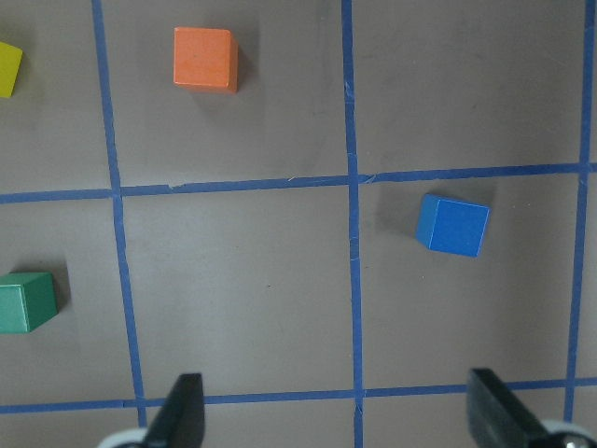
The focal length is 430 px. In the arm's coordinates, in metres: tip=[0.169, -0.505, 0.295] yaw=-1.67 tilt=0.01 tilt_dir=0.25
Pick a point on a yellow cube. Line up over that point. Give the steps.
Yellow cube: pixel (11, 55)
Where the gripper would land: (313, 250)
Error right in the picture ≈ -0.282 m
Error up in the picture ≈ 0.197 m
Picture right, in the arm's axes = (cos(yaw), sin(yaw)) = (cos(-1.67), sin(-1.67)) = (-0.099, -0.995)
Picture up, in the arm's axes = (-sin(yaw), cos(yaw)) = (0.995, -0.099)
Move = error right × picture right + error up × picture up = -0.282 × (-0.099, -0.995) + 0.197 × (0.995, -0.099) = (0.224, 0.261) m
Target = tip + move = (0.169, -0.505) + (0.224, 0.261) = (0.393, -0.244) m
Length of the move = √(0.224² + 0.261²) = 0.344 m
Already lined up (within 0.02 m)? 0.344 ≥ 0.02, so no
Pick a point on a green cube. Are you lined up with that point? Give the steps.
Green cube: pixel (28, 299)
Where the gripper would land: (313, 250)
Error right in the picture ≈ -0.279 m
Error up in the picture ≈ -0.035 m
Picture right, in the arm's axes = (cos(yaw), sin(yaw)) = (cos(-1.67), sin(-1.67)) = (-0.099, -0.995)
Picture up, in the arm's axes = (-sin(yaw), cos(yaw)) = (0.995, -0.099)
Move = error right × picture right + error up × picture up = -0.279 × (-0.099, -0.995) + (-0.035) × (0.995, -0.099) = (-0.007, 0.281) m
Target = tip + move = (0.169, -0.505) + (-0.007, 0.281) = (0.162, -0.224) m
Length of the move = √((-0.007)² + 0.281²) = 0.281 m
Lined up (within 0.02 m)? 0.281 ≥ 0.02, so no
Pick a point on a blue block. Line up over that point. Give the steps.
Blue block: pixel (452, 224)
Where the gripper would land: (313, 250)
Error right in the picture ≈ 0.127 m
Error up in the picture ≈ 0.030 m
Picture right, in the arm's axes = (cos(yaw), sin(yaw)) = (cos(-1.67), sin(-1.67)) = (-0.099, -0.995)
Picture up, in the arm's axes = (-sin(yaw), cos(yaw)) = (0.995, -0.099)
Move = error right × picture right + error up × picture up = 0.127 × (-0.099, -0.995) + 0.030 × (0.995, -0.099) = (0.017, -0.129) m
Target = tip + move = (0.169, -0.505) + (0.017, -0.129) = (0.186, -0.634) m
Length of the move = √(0.017² + (-0.129)²) = 0.130 m
Already lined up (within 0.02 m)? 0.130 ≥ 0.02, so no
